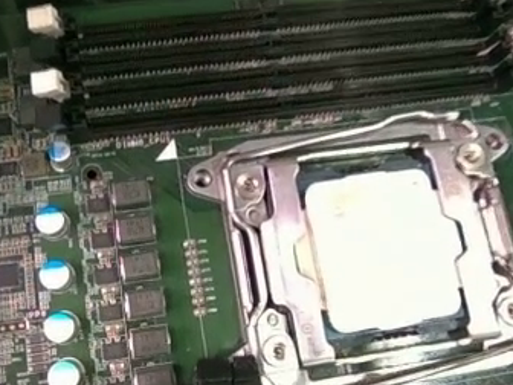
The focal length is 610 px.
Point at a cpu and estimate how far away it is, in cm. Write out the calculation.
Position in the image: (379, 242)
Endpoints: (298, 260), (461, 240)
Apparent size = sqrt((461 - 298)^2 + (260 - 240)^2) = 164 px
Actual size: about 4.9 cm
Depth = focal length * actual size / apparent size = 610 * 4.9 / 164 = 18.2 cm
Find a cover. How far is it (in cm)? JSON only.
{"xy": [274, 236], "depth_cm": 17.2}
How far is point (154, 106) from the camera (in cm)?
18.6
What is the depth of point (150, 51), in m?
0.189
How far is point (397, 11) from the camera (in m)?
0.200
